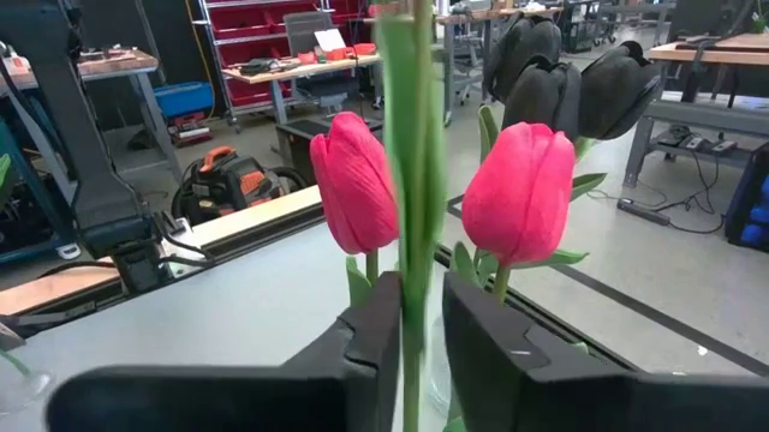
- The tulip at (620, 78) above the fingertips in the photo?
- yes
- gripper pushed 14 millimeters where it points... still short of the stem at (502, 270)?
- yes
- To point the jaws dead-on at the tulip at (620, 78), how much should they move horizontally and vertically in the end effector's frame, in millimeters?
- right: 99 millimeters / up: 54 millimeters
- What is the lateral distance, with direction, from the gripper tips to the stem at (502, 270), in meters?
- right: 0.031 meters
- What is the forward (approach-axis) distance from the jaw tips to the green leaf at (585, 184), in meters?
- about 0.116 meters
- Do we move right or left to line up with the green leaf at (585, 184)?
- right
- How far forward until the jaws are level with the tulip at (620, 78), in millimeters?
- about 97 millimeters
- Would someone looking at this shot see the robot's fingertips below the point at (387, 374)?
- no
